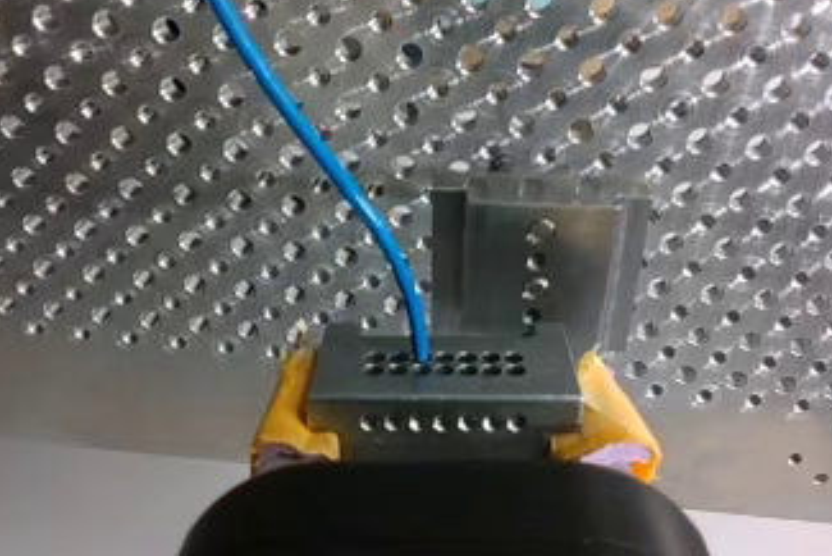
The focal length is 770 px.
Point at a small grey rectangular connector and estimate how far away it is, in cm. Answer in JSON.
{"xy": [472, 406], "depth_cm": 12.4}
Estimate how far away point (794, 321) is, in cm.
30.0
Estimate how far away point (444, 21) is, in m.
0.249
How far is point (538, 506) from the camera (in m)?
0.085
